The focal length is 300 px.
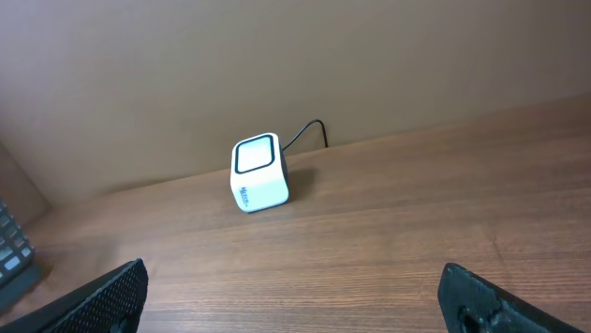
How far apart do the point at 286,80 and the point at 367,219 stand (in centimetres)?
32.2

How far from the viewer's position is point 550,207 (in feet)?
1.058

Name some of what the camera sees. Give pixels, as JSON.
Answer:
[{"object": "thin cable", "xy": [324, 131]}]

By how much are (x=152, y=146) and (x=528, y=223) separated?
2.431 ft

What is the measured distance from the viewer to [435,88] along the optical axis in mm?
541

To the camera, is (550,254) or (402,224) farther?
(402,224)

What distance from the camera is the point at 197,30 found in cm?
57.7

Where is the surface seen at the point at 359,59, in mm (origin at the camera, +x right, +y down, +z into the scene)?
(114, -191, 543)

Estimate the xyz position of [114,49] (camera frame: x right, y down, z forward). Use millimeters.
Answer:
(-382, -248, 633)

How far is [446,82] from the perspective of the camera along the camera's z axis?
53.2cm

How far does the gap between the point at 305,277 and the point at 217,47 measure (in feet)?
1.505

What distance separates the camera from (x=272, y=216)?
19.00 inches

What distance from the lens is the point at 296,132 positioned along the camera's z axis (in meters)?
0.642

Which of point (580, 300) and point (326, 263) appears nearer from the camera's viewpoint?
point (580, 300)

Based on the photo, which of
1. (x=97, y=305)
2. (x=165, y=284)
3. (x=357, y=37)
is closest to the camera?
(x=97, y=305)

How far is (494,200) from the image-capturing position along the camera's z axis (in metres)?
0.358

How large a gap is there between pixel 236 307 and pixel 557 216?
13.92 inches

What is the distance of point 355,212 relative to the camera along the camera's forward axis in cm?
42.2
